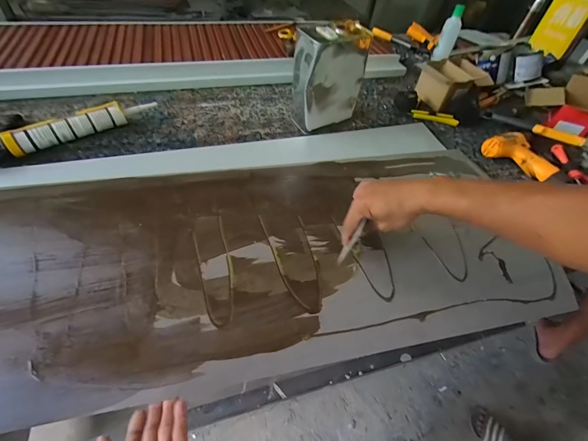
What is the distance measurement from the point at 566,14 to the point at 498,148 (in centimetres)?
115.8

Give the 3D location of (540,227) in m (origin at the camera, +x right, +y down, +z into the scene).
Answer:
(0.267, 0.008, 0.320)

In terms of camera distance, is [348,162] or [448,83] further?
[448,83]

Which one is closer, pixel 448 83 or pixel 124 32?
pixel 448 83

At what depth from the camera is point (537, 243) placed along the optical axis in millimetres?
326

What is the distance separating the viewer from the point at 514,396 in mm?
1315

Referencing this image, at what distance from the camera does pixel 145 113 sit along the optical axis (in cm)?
81.3

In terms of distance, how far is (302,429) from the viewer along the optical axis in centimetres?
114.8

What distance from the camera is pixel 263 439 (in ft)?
3.67

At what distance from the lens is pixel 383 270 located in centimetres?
51.4

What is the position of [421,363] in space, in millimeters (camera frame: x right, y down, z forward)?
(559, 627, 1295)

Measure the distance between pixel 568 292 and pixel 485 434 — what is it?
0.91m

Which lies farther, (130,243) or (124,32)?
(124,32)

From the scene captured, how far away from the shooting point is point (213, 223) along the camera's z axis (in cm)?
52.9

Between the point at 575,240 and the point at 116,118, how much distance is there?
2.938 feet

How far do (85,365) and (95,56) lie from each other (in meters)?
0.90

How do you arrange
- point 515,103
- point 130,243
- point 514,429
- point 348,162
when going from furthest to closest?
point 514,429 > point 515,103 > point 348,162 > point 130,243

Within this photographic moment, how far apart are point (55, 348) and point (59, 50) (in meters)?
0.94

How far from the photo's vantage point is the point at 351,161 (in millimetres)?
721

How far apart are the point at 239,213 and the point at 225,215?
25 millimetres

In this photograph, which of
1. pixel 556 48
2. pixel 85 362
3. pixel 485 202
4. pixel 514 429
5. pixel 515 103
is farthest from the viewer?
pixel 556 48

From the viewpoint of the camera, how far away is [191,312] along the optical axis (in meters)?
0.44

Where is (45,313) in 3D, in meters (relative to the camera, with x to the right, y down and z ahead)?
(-0.350, 0.131, 0.416)
